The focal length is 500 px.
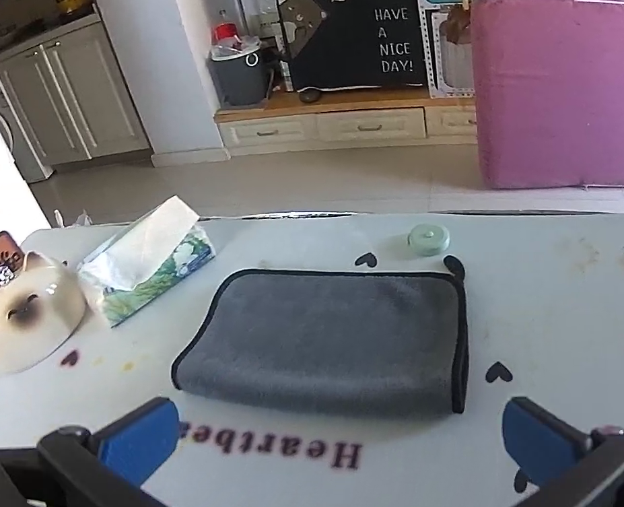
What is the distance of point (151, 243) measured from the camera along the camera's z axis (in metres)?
0.629

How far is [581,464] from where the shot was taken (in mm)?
69

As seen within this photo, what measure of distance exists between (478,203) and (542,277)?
1.353 meters

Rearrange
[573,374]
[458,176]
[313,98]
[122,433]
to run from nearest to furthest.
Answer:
[122,433], [573,374], [458,176], [313,98]

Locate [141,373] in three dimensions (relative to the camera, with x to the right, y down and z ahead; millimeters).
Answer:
(-202, 138, 553)

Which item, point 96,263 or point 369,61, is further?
point 369,61

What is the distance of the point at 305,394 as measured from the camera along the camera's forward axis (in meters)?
0.464

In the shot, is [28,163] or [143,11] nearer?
[143,11]

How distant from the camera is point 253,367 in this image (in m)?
0.505

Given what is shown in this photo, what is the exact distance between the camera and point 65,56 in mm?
2266

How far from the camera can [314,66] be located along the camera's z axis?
2133mm

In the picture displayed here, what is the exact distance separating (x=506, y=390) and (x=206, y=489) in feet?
0.981

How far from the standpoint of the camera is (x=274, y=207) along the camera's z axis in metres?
2.071

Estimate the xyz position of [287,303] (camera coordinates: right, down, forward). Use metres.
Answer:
(-0.028, 0.057, 0.574)

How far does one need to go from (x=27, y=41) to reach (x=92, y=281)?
94.11 inches

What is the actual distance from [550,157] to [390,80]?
770 millimetres

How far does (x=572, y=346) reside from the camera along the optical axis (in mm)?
453

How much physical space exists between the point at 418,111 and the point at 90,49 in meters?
1.645

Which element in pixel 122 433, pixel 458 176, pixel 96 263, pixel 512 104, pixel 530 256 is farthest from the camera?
pixel 458 176

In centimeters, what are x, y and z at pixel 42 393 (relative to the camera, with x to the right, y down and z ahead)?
(-34.9, 17.4, 55.9)

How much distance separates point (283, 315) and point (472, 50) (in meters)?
1.639

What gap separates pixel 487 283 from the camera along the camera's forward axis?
543 millimetres

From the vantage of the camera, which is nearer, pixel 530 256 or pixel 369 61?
pixel 530 256
